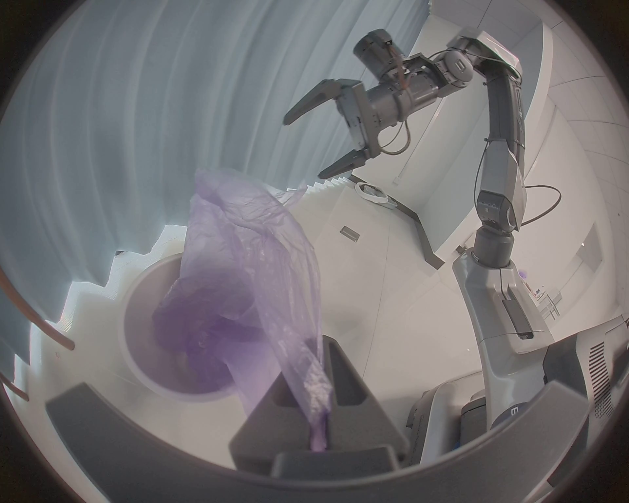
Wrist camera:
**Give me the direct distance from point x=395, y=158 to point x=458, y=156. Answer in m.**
Roughly 0.81 m.

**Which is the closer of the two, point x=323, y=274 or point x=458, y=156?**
Point x=323, y=274 is in front.

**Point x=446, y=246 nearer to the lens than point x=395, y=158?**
Yes

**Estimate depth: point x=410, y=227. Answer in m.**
Close to 1.69 m.

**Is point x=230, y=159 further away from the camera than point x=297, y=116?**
Yes

